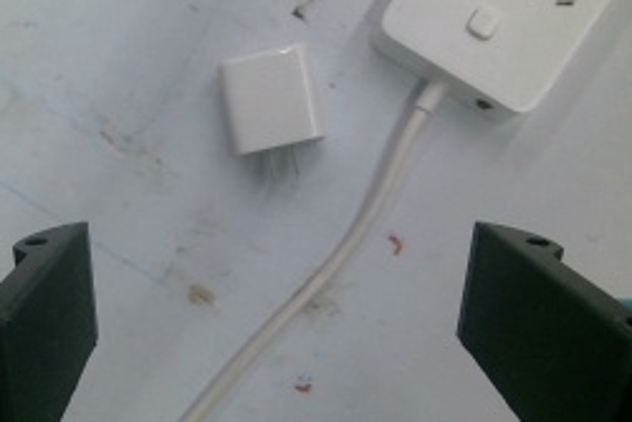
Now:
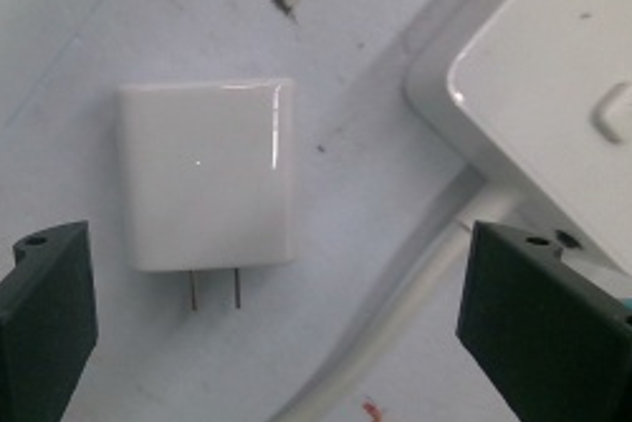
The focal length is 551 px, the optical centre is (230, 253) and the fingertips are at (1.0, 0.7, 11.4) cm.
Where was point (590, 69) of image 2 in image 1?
[459, 6]
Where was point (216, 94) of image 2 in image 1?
[267, 58]
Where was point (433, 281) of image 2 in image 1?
[408, 143]
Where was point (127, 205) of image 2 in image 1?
[230, 122]
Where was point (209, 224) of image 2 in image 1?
[272, 123]
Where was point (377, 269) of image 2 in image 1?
[378, 148]
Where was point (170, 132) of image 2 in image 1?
[247, 80]
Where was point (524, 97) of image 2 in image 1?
[426, 27]
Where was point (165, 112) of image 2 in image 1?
[243, 72]
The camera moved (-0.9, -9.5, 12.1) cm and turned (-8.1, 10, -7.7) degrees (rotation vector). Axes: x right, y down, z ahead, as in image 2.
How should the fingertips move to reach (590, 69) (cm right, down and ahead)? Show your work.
In image 1: (459, 6)
Lens distortion: small
With the camera's turn undone = (459, 6) rotated by (8.1, -10, 7.7) degrees = (401, -47)
Parallax in x = 401 - 590 = -189 px
Pixels from centre = 401 - 230 = 171 px
Depth = (focal length * move right - pixels from centre * move ahead) / parallax = (551 * (-0.9) - 171 * 12.1) / (-189) = (-495.9 - 2069.1) / (-189) = -2565 / (-189) = 13.6 cm
Right of the camera = (x - centre x) * depth / focal length = (590 - 230) * 13.6 / 551 = 8.9 cm
Down from the camera = (y - centre y) * depth / focal length = (69 - 253) * 13.6 / 551 = -4.5 cm
From the fingertips = (right, down, depth) - fingertips = (8.9, -4.5, 13.6) - (1.0, 0.7, 11.4) = (7.9, -5.2, 2.2) cm
Between the fingers? no
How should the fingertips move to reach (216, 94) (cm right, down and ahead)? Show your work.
In image 1: (267, 58)
Lens distortion: small
With the camera's turn undone = (267, 58) rotated by (8.1, -10, 7.7) degrees = (203, -34)
Parallax in y = -34 - 94 = -128 px
Pixels from centre = -34 - 253 = -287 px
Depth = (focal length * move down - pixels from centre * move ahead) / parallax = (551 * (-9.5) - (-287) * 12.1) / (-128) = (-5234.5 - (-3472.7)) / (-128) = -1761.8 / (-128) = 13.8 cm
Right of the camera = (x - centre x) * depth / focal length = (216 - 230) * 13.8 / 551 = -0.4 cm
Down from the camera = (y - centre y) * depth / focal length = (94 - 253) * 13.8 / 551 = -4.0 cm
From the fingertips = (right, down, depth) - fingertips = (-0.4, -4.0, 13.8) - (1.0, 0.7, 11.4) = (-1.4, -4.7, 2.4) cm
Between the fingers? no
